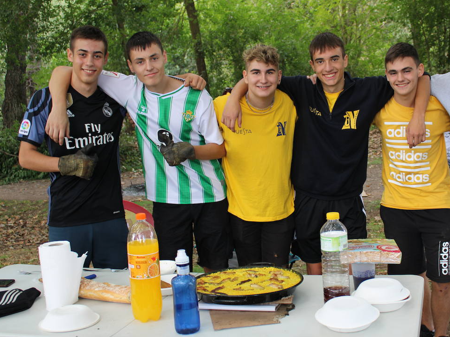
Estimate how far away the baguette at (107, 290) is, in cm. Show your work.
Opposite edges: (79, 287), (130, 296)
Actual size ≈ 26.4 cm
Size in pixels = √((130 − 79)² + (296 − 287)²) = 52 px
Focal length ≈ 510 px
Distance = focal length × actual size / size in pixels = 510 × 26.4 / 52 = 258.9 cm
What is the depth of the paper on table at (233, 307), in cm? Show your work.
Opposite edges: (198, 305), (277, 307)
Actual size ≈ 36.4 cm
Size in pixels = √((277 − 198)² + (307 − 305)²) = 79 px
Distance = focal length × actual size / size in pixels = 510 × 36.4 / 79 = 235.0 cm
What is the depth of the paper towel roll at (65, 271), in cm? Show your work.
Opposite edges: (62, 240), (62, 306)
Actual size ≈ 31.8 cm
Size in pixels = 306 − 240 = 66 px
Distance = focal length × actual size / size in pixels = 510 × 31.8 / 66 = 245.7 cm
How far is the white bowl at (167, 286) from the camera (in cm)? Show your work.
Opposite edges: (168, 274), (168, 296)
Actual size ≈ 11.5 cm
Size in pixels = 296 − 274 = 22 px
Distance = focal length × actual size / size in pixels = 510 × 11.5 / 22 = 266.6 cm
